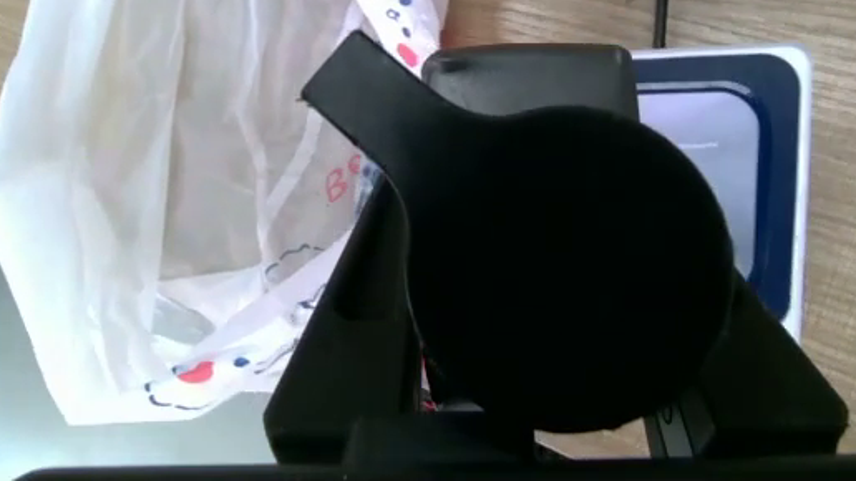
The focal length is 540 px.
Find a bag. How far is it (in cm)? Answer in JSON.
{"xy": [170, 181], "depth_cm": 32.8}
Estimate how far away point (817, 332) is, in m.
0.214
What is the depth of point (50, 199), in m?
0.276
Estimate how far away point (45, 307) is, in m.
0.237
